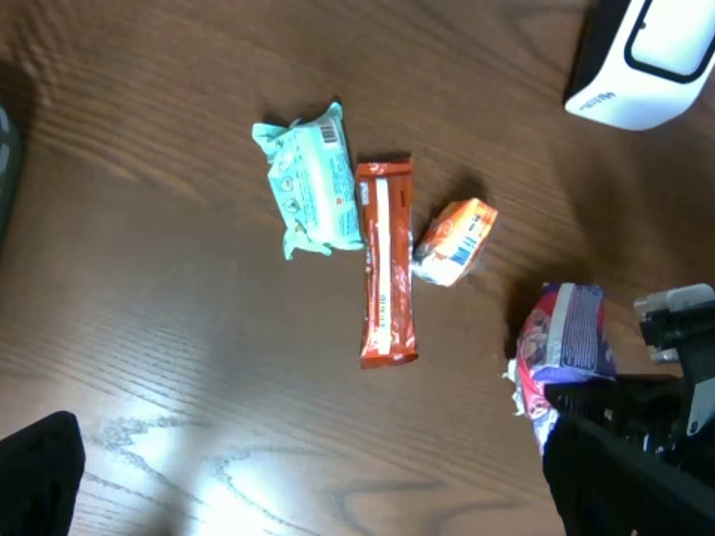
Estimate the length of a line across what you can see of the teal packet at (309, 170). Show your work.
Real span ~ 10.9 cm
Edges: (296, 121), (331, 250)
Span in pixels = sqrt((331 - 296)**2 + (250 - 121)**2) = 134 px
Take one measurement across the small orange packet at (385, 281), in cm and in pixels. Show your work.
Real span ~ 17.7 cm
Edges: (383, 163), (388, 365)
Span in pixels = sqrt((388 - 383)**2 + (365 - 163)**2) = 202 px
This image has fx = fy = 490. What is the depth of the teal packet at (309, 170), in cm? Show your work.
Distance from the camera = focal length * real span / span in pixels = 490 * 10.9 / 134 = 39.9 cm
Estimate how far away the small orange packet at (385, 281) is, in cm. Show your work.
Distance from the camera = focal length * real span / span in pixels = 490 * 17.7 / 202 = 42.9 cm
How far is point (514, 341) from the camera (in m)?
0.454
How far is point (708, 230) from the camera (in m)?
0.470
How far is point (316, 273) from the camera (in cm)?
43.1
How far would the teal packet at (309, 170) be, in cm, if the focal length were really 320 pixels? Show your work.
Distance from the camera = focal length * real span / span in pixels = 320 * 10.9 / 134 = 26.0 cm
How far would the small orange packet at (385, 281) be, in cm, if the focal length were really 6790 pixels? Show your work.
Distance from the camera = focal length * real span / span in pixels = 6790 * 17.7 / 202 = 595.0 cm
